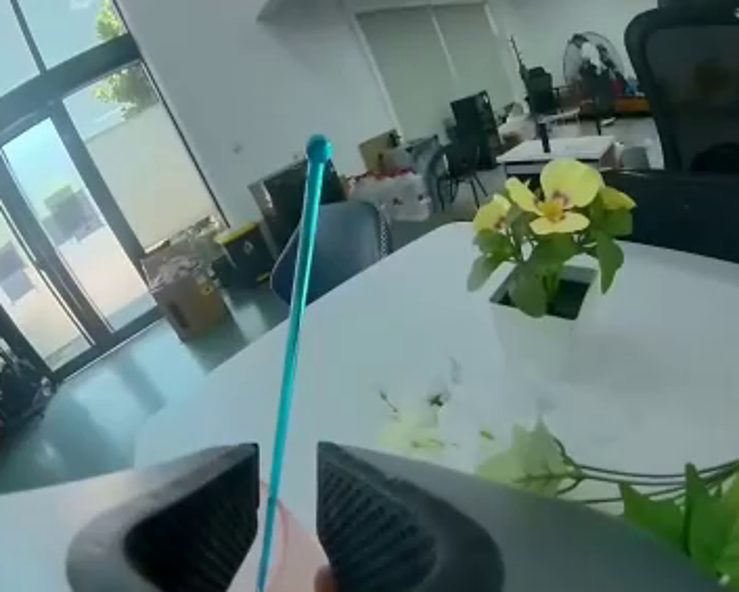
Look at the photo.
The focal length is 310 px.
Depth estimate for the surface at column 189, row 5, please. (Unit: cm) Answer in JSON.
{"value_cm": 194.6}
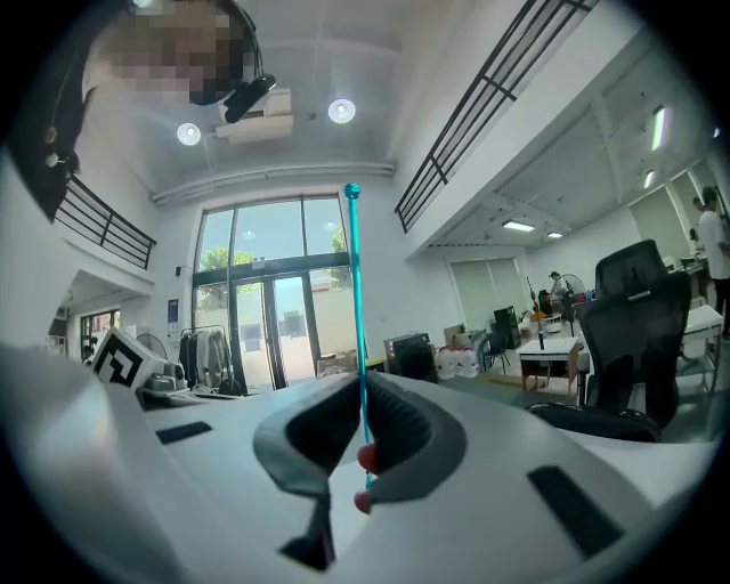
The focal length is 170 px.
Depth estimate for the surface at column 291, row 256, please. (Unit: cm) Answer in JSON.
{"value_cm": 338.2}
